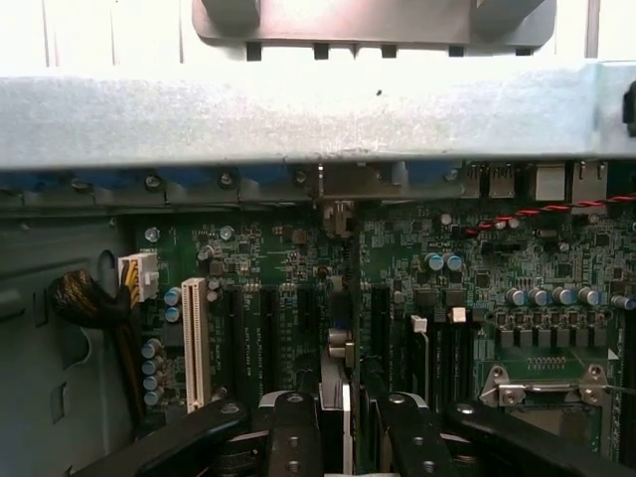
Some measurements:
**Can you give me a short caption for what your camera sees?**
A gripper reaches into an open computer case with a green circuit board inside.

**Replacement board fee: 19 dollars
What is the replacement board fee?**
The replacement board fee is 19 dollars.

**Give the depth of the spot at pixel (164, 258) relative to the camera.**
218 mm.

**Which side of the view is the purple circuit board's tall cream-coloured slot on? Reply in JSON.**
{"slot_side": "left", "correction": "The circuit board is green, not purple."}

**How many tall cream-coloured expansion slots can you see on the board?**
There is one tall cream-coloured slot.

